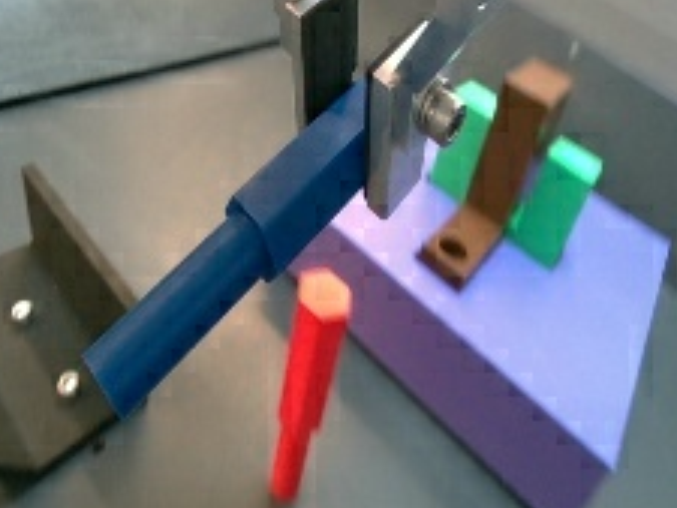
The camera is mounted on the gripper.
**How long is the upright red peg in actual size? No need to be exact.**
Somewhere around 103 millimeters.

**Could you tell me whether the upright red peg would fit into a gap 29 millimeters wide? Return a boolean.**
true

